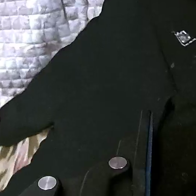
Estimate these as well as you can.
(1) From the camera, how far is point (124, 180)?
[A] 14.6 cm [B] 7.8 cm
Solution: [B]
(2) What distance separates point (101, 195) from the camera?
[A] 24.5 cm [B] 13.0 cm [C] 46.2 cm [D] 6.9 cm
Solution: [D]
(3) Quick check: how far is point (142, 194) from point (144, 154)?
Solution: 1.9 cm
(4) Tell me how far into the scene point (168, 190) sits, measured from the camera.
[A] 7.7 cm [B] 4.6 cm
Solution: [A]
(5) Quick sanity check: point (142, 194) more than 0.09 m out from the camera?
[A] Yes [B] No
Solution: [B]
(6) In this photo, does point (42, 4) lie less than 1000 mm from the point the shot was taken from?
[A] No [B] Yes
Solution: [B]
